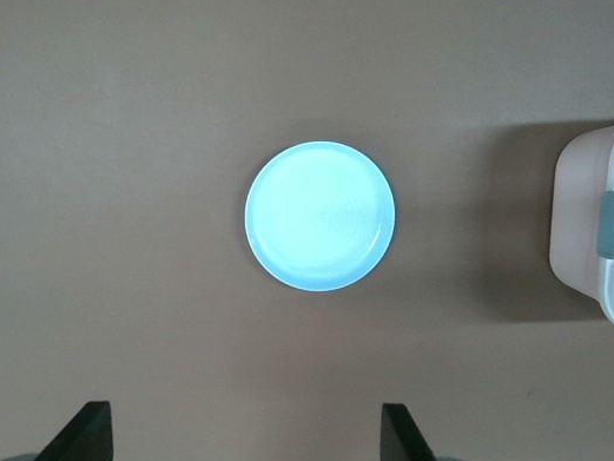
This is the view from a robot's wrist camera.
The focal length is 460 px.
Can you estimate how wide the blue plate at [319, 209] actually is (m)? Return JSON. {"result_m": 0.186}
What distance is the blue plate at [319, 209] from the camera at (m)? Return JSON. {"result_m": 0.575}
